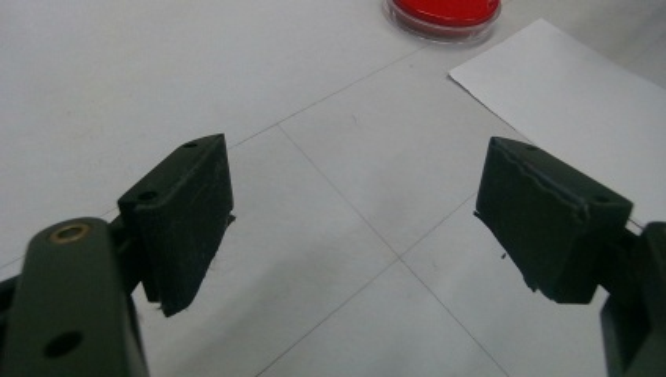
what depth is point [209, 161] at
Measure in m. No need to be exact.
0.08

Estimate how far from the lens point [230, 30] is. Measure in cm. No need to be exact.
21

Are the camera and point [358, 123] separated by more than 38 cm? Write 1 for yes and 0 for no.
0

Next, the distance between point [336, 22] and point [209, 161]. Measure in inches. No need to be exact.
7

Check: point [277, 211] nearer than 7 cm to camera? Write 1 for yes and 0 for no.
0

